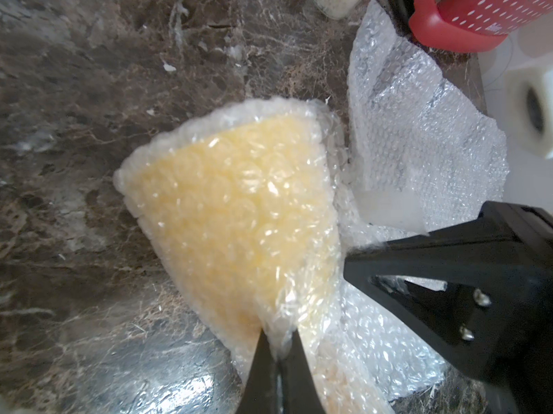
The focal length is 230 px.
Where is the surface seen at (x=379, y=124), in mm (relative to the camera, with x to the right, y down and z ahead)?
(107, -81, 241)

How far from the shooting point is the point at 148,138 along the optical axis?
0.467 ft

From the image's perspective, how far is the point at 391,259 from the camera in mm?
124

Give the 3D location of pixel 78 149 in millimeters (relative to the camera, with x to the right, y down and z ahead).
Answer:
(-106, -29, 125)

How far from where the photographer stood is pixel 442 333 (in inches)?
4.83

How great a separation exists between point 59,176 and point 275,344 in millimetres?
133

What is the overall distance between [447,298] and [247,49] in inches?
8.25

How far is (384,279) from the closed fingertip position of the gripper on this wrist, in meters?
0.08

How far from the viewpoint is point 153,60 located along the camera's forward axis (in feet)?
0.48

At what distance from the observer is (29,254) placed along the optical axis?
113 millimetres

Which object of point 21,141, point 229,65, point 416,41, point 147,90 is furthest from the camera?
point 416,41

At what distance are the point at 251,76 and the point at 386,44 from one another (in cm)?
12.7

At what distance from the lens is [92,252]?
125 millimetres

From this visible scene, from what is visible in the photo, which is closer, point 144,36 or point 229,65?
point 144,36

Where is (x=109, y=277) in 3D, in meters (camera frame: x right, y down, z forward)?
(-0.092, 0.037, 0.129)

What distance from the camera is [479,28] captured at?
30.1 centimetres

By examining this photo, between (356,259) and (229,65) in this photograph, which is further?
(229,65)

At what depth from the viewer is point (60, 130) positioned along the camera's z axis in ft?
0.40

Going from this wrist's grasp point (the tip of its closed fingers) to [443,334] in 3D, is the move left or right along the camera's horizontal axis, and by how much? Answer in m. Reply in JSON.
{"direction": "right", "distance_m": 0.088}

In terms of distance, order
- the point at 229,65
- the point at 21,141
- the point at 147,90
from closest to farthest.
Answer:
1. the point at 21,141
2. the point at 147,90
3. the point at 229,65

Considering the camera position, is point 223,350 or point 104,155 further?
point 223,350

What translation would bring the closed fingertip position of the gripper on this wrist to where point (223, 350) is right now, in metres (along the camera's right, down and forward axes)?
(-0.036, 0.041, 0.062)

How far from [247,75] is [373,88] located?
4.87 inches

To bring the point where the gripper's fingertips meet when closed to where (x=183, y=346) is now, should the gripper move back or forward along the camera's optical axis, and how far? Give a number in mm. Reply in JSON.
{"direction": "forward", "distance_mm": 49}

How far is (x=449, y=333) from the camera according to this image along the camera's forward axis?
0.12m

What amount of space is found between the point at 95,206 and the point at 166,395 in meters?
0.11

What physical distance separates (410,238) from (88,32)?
0.694 feet
